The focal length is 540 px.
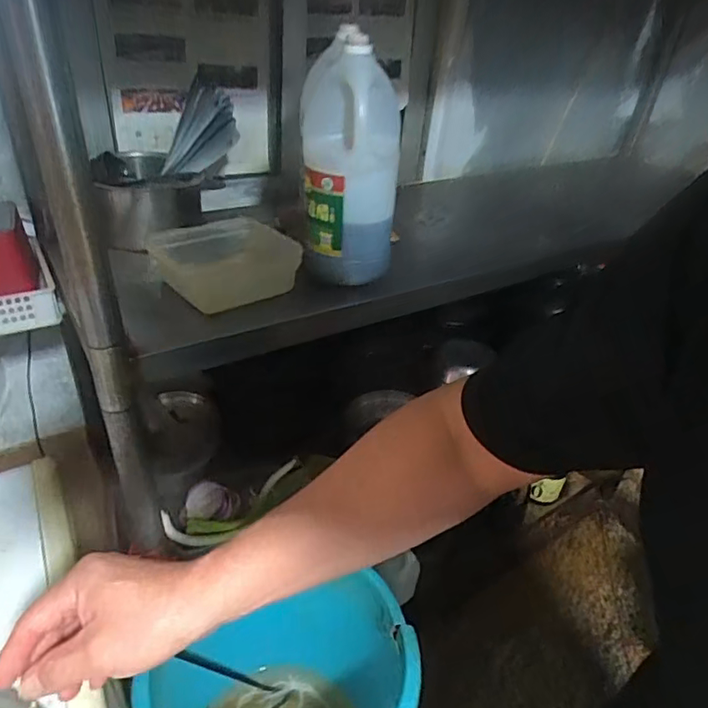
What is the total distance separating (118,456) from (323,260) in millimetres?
336

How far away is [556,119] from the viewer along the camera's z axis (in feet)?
3.97

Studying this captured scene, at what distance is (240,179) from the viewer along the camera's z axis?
95.6cm

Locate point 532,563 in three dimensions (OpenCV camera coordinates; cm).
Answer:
(52.2, 61.3, 157.5)

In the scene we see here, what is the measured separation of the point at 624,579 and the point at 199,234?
57.91 inches

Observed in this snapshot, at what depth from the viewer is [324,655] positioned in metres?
0.87

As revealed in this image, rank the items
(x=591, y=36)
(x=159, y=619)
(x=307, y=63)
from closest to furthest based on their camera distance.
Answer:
(x=159, y=619) < (x=307, y=63) < (x=591, y=36)

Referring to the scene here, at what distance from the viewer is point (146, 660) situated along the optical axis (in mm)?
344

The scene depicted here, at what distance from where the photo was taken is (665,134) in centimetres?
128.7

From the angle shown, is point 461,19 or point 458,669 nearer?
point 461,19

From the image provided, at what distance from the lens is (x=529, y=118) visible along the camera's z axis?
3.825 ft

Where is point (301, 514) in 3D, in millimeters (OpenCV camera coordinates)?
(-36, 112, 376)

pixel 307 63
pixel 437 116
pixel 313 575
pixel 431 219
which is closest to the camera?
pixel 313 575

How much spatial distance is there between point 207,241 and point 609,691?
135.2cm

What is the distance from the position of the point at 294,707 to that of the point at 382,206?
78.9 centimetres

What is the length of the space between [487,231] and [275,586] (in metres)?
0.75

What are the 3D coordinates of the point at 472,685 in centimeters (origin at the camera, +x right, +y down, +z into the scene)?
(28.1, 78.3, 126.9)

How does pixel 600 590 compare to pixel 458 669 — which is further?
pixel 600 590

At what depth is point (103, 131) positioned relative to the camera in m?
0.79

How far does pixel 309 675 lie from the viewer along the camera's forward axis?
2.915ft

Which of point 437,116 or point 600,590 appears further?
point 600,590

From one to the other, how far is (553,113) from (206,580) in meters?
1.22

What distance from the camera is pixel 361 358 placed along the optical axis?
108.5 centimetres
